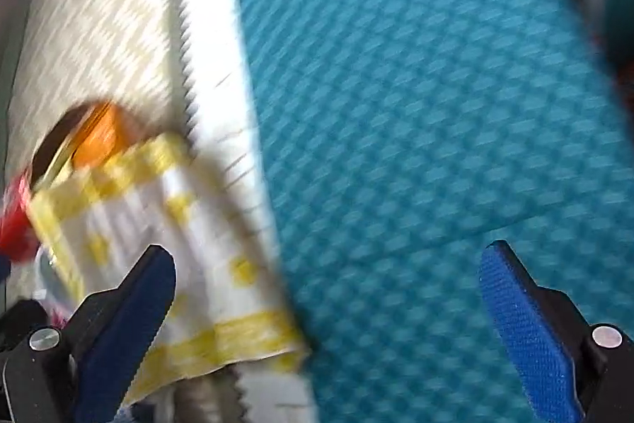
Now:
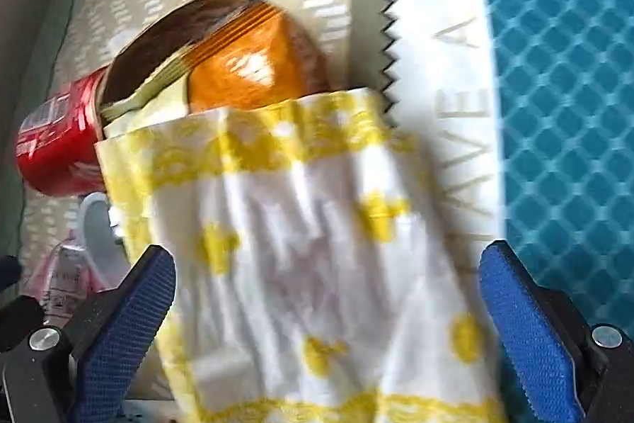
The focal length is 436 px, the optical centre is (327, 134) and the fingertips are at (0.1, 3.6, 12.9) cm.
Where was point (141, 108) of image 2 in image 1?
[52, 179]
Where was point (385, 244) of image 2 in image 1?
[185, 225]
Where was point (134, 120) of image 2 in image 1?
[47, 186]
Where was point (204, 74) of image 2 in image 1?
[82, 148]
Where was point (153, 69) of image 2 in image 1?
[54, 155]
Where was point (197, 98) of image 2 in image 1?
[78, 163]
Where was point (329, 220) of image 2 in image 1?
[151, 218]
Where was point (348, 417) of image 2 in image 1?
[202, 346]
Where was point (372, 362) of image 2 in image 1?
[201, 304]
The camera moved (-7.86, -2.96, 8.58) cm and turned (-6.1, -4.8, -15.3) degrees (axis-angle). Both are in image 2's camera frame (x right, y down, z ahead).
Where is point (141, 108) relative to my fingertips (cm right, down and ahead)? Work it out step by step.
In image 1: (52, 179)
Lens distortion: too large to triangulate
Depth by eye ≈ 16.4 cm
Right of the camera ≈ -7.5 cm
Down from the camera ≈ -1.1 cm
From the fingertips = (right, down, depth) - fingertips = (-7.5, -1.1, 16.4) - (0.1, 3.6, 12.9) = (-7.6, -4.7, 3.5) cm
Would closing now pinch that exact spot? no
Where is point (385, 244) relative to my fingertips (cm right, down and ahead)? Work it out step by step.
In image 1: (185, 225)
Lens distortion: too large to triangulate
Depth by eye ≈ 13.2 cm
Right of the camera = (x - centre x) · depth / focal length = (385 - 327) · 13.2 / 436 = 1.8 cm
Down from the camera = (y - centre y) · depth / focal length = (244 - 134) · 13.2 / 436 = 3.3 cm
From the fingertips = (right, down, depth) - fingertips = (1.8, 3.3, 13.2) - (0.1, 3.6, 12.9) = (1.7, -0.3, 0.3) cm
Would closing now pinch that exact spot? yes
